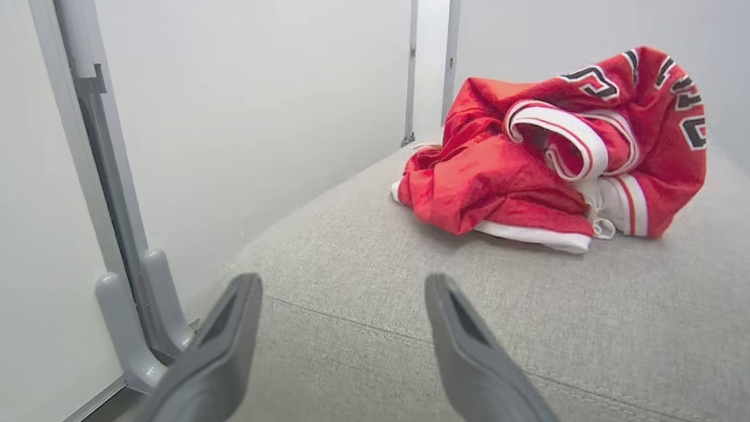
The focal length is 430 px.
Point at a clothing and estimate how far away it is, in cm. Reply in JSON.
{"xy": [568, 160], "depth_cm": 32.4}
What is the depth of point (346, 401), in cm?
31.4
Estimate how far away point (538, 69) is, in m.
1.246
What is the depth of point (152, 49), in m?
0.575
